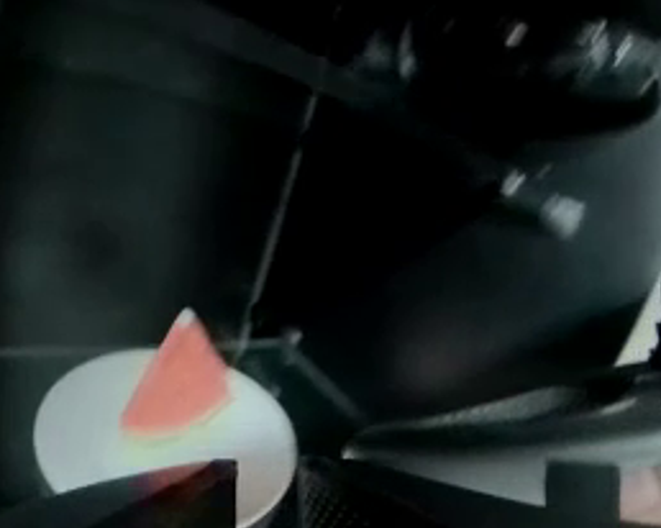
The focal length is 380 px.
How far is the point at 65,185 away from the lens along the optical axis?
25.4cm

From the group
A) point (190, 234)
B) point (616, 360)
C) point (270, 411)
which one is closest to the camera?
point (616, 360)

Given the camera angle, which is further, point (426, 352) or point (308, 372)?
point (308, 372)

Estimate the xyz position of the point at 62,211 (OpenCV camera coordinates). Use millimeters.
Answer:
(-209, -42, 260)

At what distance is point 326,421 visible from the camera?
0.358 metres

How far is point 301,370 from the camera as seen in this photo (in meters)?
0.385

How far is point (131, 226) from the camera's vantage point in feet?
0.990

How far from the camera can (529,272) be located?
0.762ft

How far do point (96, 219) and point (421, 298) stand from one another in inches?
10.44

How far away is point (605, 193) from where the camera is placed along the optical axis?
19.8 centimetres

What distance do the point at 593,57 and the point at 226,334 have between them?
40.1cm

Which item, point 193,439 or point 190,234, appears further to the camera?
point 190,234

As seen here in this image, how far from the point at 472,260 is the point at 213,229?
0.230m

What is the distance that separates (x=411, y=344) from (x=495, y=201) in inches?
4.80

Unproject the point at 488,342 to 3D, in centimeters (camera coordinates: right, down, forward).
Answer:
(10.5, 5.1, 25.1)

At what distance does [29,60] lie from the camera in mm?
202

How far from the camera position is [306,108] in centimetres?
36.4

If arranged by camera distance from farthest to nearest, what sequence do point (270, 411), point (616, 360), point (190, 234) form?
point (190, 234) → point (270, 411) → point (616, 360)

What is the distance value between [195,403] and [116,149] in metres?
0.204

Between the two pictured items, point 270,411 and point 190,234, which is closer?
point 270,411

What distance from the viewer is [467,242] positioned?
0.857 ft

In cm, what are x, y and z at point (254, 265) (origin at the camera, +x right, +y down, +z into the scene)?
(-8.0, 0.1, 40.5)

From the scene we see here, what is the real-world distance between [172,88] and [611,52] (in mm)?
297
